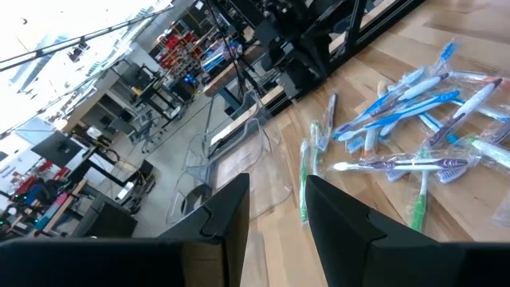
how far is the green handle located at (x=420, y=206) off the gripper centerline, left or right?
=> right 18.7 centimeters
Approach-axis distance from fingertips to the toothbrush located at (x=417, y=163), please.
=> approx. 20.0 centimeters
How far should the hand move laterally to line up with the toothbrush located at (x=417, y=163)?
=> right 19.1 centimeters
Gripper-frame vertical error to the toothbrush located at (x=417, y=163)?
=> down 7.6 centimeters
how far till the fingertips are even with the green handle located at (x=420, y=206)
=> approx. 17.0 centimeters
